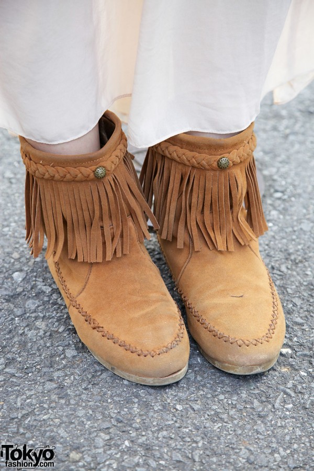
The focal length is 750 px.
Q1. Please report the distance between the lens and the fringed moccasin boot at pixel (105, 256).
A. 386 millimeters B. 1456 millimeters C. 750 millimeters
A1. C

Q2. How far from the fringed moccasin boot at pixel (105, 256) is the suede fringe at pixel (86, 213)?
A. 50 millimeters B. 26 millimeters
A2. A

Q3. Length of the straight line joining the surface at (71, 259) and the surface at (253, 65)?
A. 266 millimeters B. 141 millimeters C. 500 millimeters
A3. A

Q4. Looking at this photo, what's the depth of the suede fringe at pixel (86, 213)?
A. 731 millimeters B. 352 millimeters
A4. A

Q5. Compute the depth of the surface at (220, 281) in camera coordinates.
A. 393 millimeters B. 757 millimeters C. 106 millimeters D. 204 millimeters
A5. B

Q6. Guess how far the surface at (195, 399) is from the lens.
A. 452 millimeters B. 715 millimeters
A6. B

